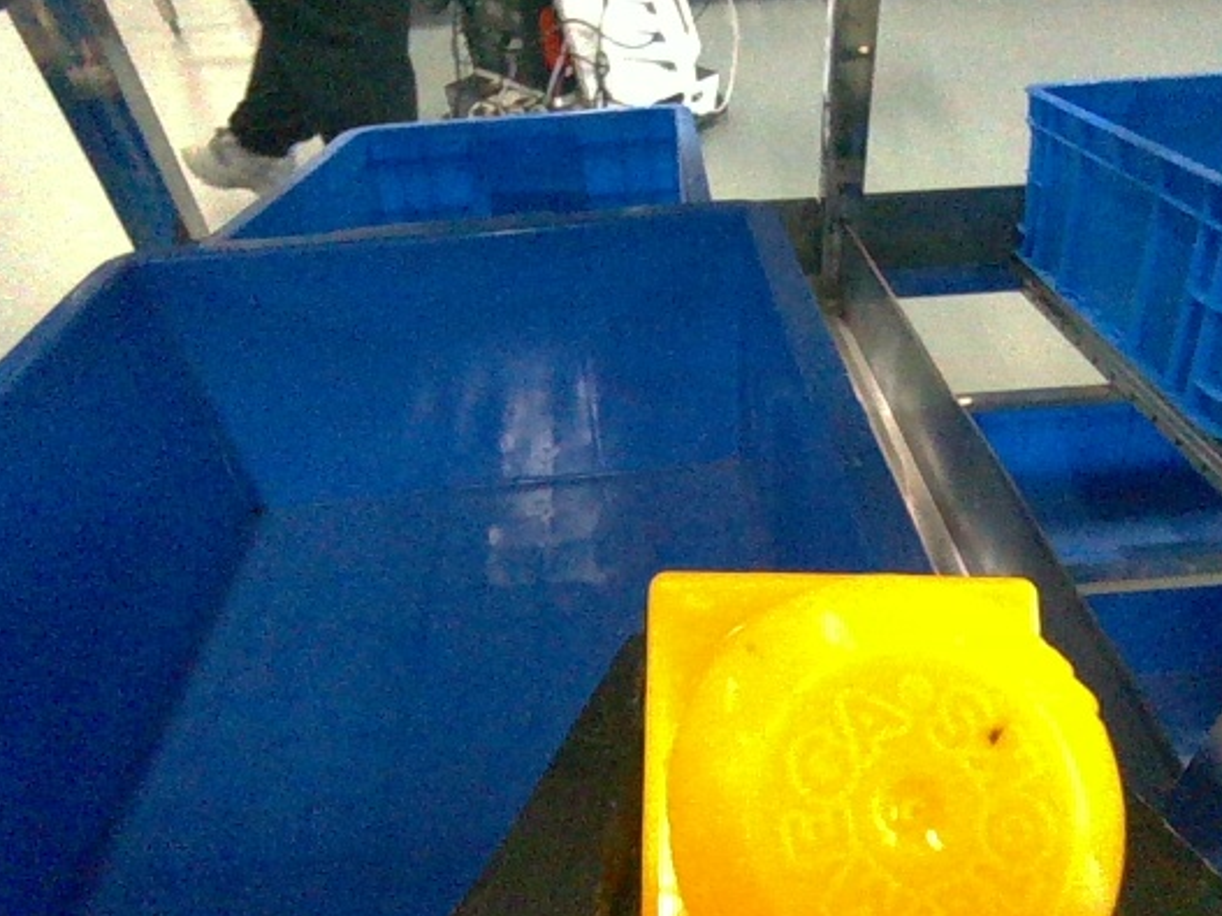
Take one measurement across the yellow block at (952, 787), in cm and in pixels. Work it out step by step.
Physical size ≈ 3.3 cm
Opposite edges: (648, 787), (1121, 787)
Size in pixels = 1121 - 648 = 473 px
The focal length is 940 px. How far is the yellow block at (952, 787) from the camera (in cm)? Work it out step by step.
Depth = focal length · physical size / size in pixels = 940 · 3.3 / 473 = 6.6 cm
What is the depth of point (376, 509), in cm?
57.5
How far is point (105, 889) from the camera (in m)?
0.386
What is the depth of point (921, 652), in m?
0.066
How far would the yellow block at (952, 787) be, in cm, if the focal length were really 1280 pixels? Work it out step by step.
Depth = focal length · physical size / size in pixels = 1280 · 3.3 / 473 = 8.9 cm
